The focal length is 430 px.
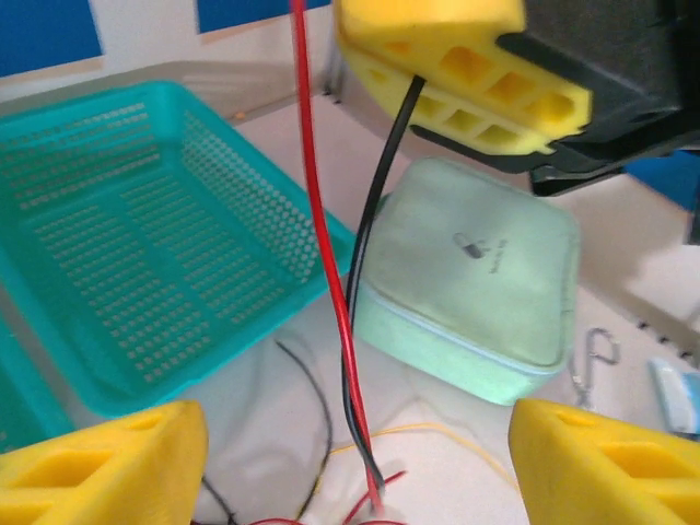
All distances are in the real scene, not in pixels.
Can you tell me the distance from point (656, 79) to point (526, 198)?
1.577ft

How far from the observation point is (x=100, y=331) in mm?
419

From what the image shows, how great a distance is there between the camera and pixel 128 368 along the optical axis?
1.325 feet

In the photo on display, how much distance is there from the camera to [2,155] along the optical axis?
43.8 cm

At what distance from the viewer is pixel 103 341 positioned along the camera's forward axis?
0.411m

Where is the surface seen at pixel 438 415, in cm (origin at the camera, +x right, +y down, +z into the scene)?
(9.0, 15.8, 44.3)

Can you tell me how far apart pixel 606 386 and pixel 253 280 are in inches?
17.07

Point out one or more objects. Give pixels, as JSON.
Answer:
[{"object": "red cable", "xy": [325, 252]}, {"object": "black cable", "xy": [370, 219]}]

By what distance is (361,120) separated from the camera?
29.44 inches

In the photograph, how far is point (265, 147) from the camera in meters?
0.644

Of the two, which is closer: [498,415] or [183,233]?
[498,415]

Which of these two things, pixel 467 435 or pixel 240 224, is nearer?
pixel 467 435

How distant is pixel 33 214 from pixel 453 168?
0.499 m

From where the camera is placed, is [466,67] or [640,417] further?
[640,417]

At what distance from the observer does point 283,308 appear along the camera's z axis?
0.360m

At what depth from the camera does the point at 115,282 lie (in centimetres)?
45.7

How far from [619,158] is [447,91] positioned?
0.170 feet

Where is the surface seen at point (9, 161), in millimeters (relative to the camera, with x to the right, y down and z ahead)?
(-357, -105, 445)
